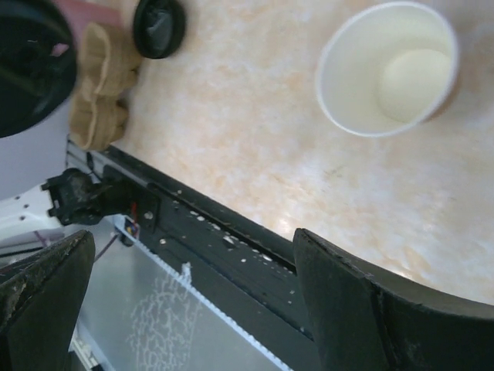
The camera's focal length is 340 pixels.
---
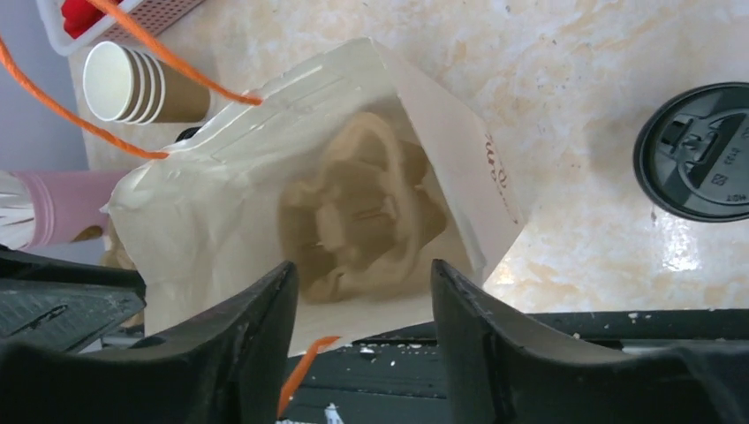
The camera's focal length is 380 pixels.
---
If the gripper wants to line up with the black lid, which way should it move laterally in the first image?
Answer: left
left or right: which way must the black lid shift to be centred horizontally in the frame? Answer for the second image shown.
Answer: left
